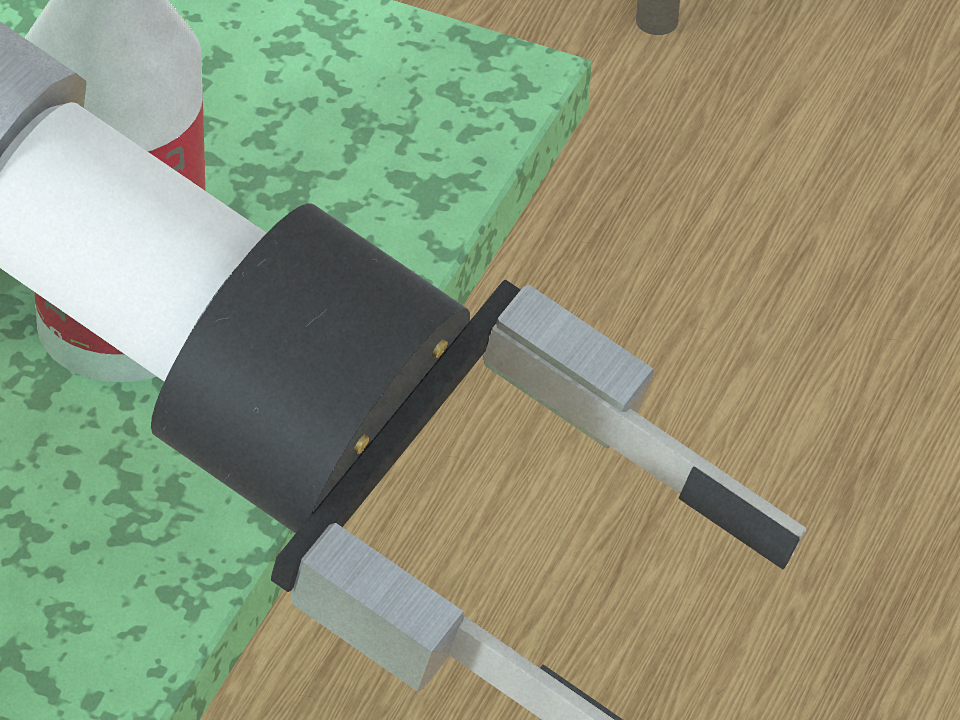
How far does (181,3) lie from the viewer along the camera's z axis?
5.741 ft

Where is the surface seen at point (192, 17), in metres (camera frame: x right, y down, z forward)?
(-0.120, -0.143, 1.744)

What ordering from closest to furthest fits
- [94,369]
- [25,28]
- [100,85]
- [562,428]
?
[100,85] → [94,369] → [25,28] → [562,428]

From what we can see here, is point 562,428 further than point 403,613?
Yes

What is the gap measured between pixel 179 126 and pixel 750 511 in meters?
0.534

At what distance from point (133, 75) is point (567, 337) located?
489 mm

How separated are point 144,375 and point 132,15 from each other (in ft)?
0.543

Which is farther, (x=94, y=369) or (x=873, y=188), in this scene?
(x=873, y=188)

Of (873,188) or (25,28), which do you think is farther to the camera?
(873,188)

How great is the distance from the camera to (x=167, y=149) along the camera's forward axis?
4.977 feet

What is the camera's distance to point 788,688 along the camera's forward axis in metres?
2.337

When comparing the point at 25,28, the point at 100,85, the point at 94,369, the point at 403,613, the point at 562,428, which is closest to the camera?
the point at 403,613

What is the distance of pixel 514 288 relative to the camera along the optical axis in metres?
1.047

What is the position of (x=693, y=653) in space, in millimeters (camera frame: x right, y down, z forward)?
(121, 166, 2354)

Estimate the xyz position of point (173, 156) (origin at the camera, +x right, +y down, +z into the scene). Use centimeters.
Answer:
(-11.2, -7.4, 152.2)

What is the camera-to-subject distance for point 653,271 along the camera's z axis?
8.444 feet

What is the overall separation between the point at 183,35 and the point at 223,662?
228 mm

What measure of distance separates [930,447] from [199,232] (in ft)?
4.898

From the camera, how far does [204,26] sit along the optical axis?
1.740 m

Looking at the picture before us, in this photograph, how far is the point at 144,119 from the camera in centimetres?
150.1

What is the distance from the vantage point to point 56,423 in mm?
1575

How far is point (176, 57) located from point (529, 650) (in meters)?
0.902

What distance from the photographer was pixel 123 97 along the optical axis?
58.83 inches
